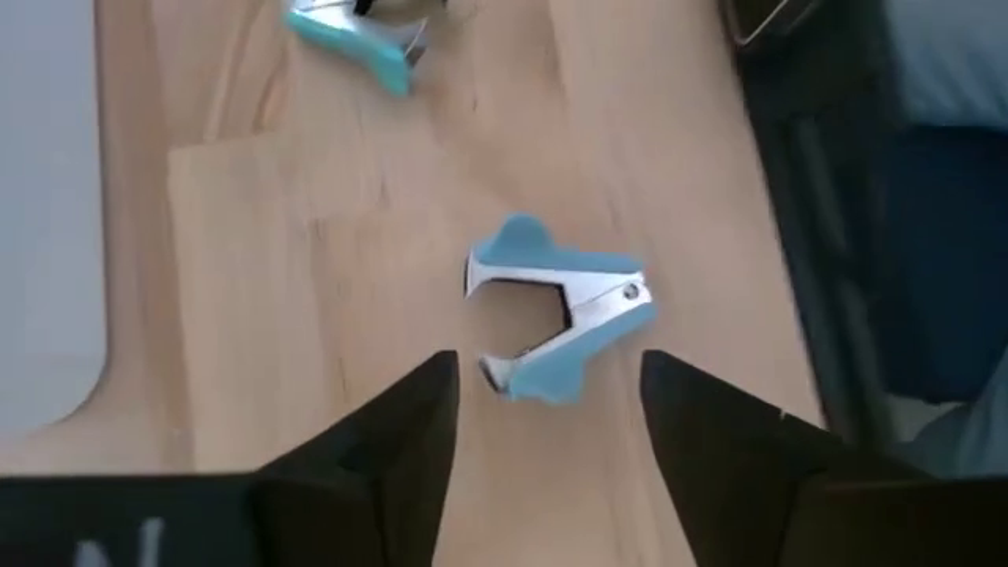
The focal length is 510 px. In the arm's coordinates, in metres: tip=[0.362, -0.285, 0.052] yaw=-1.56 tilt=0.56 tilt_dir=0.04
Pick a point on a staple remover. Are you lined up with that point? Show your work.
Staple remover: pixel (561, 312)
Going straight down, the gripper lands at: (546, 381)
Error right in the image ≈ 0.005 m
Error up in the image ≈ 0.023 m
Image right, in the arm's axes = (cos(yaw), sin(yaw)) = (cos(-1.56), sin(-1.56)) = (0.011, -1.000)
Image up, in the arm's axes = (-sin(yaw), cos(yaw)) = (1.000, 0.011)
Move = error right * image right + error up * image up = 0.005 * (0.011, -1.000) + 0.023 * (1.000, 0.011) = (0.023, -0.005) m
Target = tip + move = (0.362, -0.285) + (0.023, -0.005) = (0.385, -0.290) m
Length of the move = sqrt(0.023^2 + (-0.005)^2) = 0.024 m
Lined up (within 0.02 m)? 0.024 >= 0.02, so no
